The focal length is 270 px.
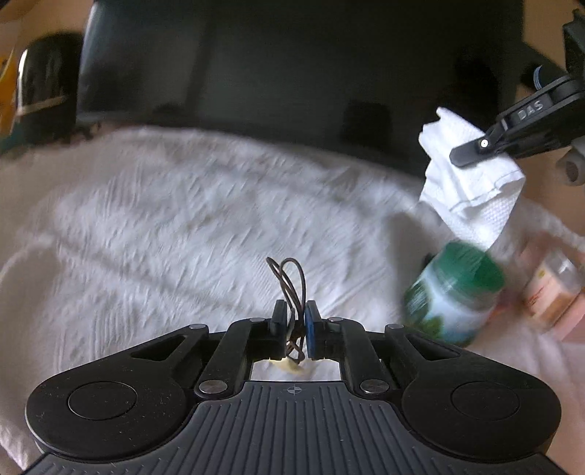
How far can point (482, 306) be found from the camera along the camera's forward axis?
0.19 m

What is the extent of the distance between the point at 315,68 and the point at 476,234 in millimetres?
278

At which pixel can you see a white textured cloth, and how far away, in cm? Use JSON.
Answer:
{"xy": [165, 238], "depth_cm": 26.5}

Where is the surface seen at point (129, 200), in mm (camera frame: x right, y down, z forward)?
(-196, -47, 277)

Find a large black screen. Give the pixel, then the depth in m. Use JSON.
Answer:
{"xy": [293, 55], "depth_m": 0.303}

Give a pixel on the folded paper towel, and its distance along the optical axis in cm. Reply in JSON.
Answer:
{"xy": [472, 190], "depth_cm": 20.8}

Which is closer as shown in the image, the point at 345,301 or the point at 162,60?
the point at 345,301

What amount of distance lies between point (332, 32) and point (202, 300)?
351 millimetres

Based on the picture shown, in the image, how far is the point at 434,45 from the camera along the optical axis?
0.833 ft

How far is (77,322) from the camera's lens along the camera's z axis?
0.594ft

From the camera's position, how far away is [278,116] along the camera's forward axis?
0.35m

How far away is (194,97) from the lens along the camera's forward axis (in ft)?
1.16

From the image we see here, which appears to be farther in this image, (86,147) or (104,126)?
(104,126)

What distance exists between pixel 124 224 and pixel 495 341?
0.46m

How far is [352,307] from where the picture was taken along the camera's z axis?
0.24 meters

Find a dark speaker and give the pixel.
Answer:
[44,99]

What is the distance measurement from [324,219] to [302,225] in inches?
1.02

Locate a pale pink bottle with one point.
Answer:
(552,292)

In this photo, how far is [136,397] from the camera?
4.9cm

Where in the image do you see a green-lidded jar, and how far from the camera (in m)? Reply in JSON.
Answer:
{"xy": [453, 292], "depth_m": 0.196}

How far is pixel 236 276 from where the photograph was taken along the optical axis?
0.822 ft

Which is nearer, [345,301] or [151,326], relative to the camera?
[151,326]

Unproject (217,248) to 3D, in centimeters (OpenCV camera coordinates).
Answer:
(-7.9, 0.8, 26.8)
